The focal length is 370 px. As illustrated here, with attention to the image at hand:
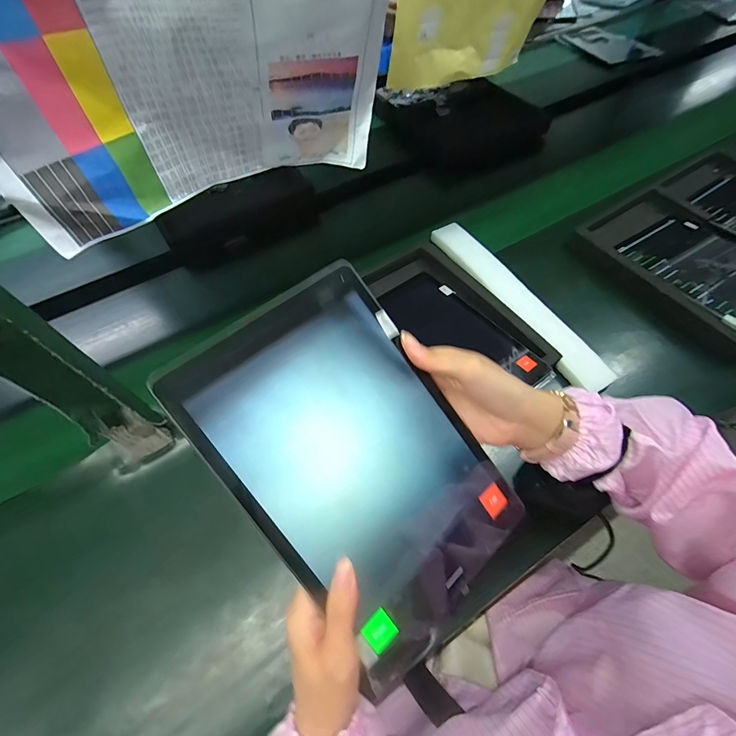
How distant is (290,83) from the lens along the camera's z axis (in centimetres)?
29.3

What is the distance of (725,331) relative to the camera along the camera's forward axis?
511 millimetres

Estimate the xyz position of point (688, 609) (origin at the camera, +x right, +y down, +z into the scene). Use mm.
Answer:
(205, 155, 235)

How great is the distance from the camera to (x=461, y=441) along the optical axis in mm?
299

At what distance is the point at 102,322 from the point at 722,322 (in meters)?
0.95

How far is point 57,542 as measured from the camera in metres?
0.42

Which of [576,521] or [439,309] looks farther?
[439,309]

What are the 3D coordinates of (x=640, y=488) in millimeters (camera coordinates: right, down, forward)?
(245, 109, 331)

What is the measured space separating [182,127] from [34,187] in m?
0.11

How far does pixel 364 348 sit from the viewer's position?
28.4cm

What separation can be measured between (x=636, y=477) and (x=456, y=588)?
0.635ft

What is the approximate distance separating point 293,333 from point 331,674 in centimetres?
22.2

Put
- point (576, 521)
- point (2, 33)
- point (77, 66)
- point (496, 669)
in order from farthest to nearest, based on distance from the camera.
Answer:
point (496, 669), point (576, 521), point (77, 66), point (2, 33)

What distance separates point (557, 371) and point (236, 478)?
17.97 inches

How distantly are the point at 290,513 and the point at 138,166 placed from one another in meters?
0.29

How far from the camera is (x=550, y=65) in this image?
1.04m

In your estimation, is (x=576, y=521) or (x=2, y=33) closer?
(x=2, y=33)

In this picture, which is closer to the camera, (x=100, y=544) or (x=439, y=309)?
(x=100, y=544)

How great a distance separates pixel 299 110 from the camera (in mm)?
315

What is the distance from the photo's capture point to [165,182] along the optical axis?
1.015ft

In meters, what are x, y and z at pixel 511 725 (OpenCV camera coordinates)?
(0.101, 0.252, 0.259)

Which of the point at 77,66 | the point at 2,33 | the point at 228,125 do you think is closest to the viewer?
the point at 2,33

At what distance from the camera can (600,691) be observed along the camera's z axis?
257 mm
